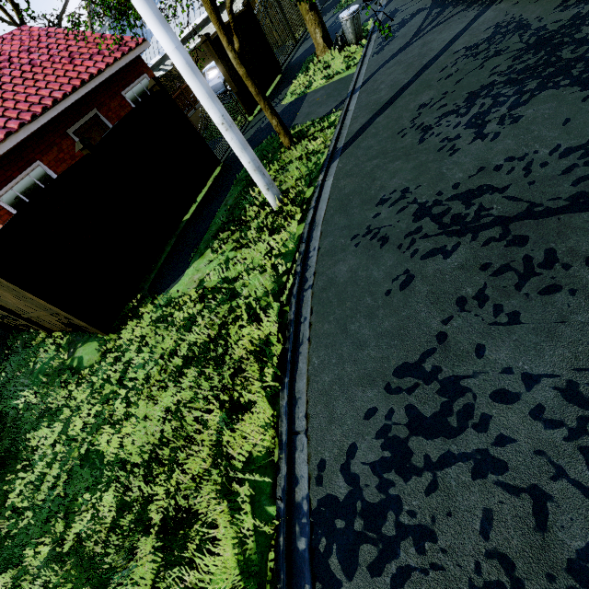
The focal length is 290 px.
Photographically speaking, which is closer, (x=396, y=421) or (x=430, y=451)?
(x=430, y=451)

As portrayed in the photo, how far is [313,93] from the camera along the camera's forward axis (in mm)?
9172

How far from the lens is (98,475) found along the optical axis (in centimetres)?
395

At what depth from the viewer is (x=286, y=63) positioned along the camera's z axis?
13.8 metres

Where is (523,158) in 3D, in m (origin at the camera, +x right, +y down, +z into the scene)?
(2.79, -1.66, 3.60)

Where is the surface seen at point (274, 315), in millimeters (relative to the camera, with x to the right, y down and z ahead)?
(-271, 284, 4035)

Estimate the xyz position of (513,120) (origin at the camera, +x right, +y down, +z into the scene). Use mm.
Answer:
(3030, -2417, 4082)

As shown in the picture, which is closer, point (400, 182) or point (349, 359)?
point (349, 359)

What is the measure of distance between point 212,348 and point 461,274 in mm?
3307

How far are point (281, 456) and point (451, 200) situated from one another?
3.66 metres

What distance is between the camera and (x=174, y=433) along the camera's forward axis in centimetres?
369

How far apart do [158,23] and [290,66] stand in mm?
11336

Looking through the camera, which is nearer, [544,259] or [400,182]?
[544,259]

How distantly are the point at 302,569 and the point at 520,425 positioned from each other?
2.01 metres

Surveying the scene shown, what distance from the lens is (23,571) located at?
3.63 meters

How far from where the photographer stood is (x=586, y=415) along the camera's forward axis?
202 cm

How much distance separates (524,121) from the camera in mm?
3965

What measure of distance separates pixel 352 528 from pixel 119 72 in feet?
56.6

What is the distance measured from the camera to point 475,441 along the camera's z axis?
7.34 ft

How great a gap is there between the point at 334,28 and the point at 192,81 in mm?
12814

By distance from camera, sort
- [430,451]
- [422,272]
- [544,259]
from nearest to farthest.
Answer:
1. [430,451]
2. [544,259]
3. [422,272]

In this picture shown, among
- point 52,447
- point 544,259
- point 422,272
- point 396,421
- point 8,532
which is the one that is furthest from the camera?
point 52,447

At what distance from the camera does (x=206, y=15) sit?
61.0ft
